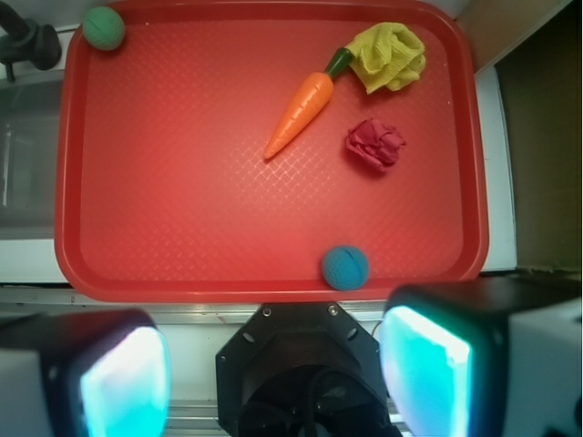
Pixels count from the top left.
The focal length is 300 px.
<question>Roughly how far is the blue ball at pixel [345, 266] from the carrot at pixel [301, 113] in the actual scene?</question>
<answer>approx. 14.6 cm</answer>
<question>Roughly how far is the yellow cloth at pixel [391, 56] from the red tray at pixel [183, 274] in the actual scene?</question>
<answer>approx. 27.7 cm</answer>
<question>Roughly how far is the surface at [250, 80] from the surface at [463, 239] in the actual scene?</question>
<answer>approx. 26.6 cm</answer>
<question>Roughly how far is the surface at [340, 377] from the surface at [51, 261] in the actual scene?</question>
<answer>approx. 28.9 cm</answer>
